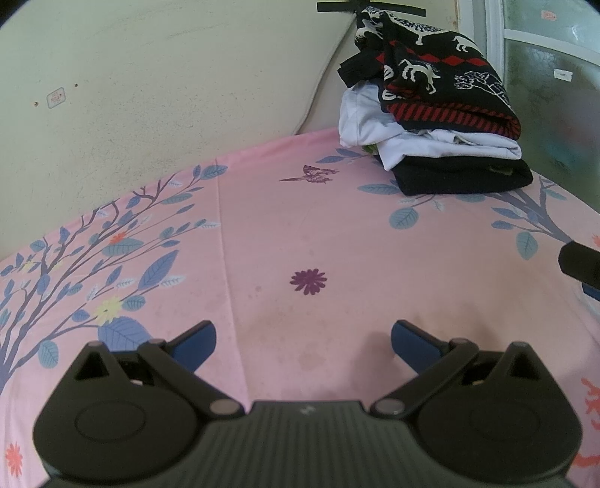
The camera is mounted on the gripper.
Of the pink sheet @ (285, 233) and the spot at (224, 149), the shallower in depth is the pink sheet @ (285, 233).
The distance between the lens and the spot at (273, 120) is 391 mm.
In the comparison between the spot at (171, 111) and the spot at (534, 158), the closer to the camera is the spot at (171, 111).
